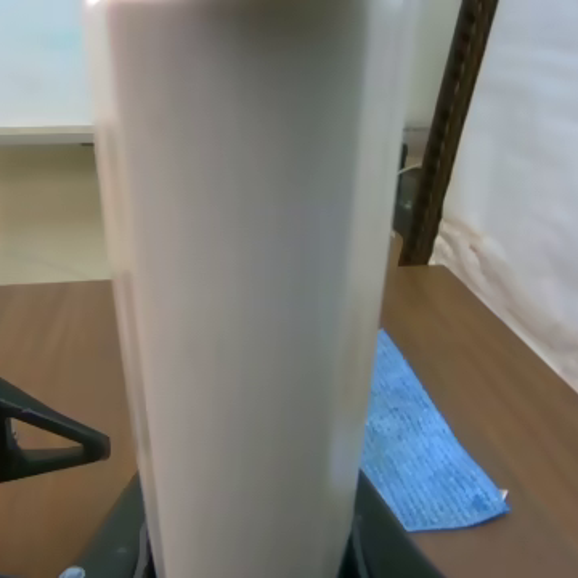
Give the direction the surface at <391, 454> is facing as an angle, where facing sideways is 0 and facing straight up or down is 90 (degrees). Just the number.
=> 89
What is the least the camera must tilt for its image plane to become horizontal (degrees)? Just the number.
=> 61
